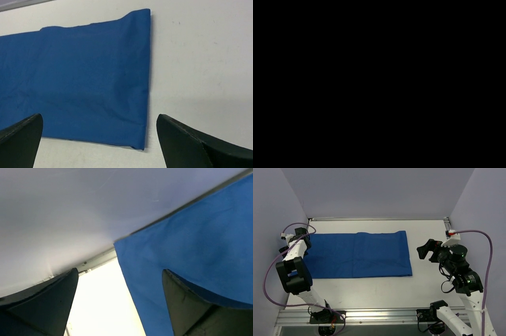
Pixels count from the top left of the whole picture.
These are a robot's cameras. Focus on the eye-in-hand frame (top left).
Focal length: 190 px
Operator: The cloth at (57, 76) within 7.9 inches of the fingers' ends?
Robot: nope
